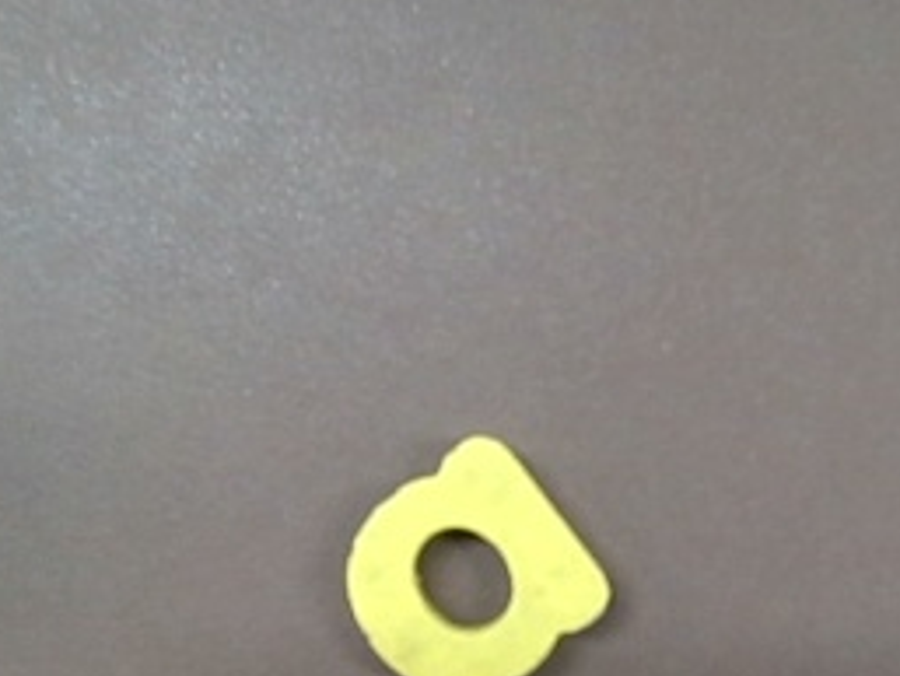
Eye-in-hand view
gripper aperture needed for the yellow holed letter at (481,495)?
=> About 2.6 centimetres
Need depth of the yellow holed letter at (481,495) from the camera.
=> About 15.0 centimetres
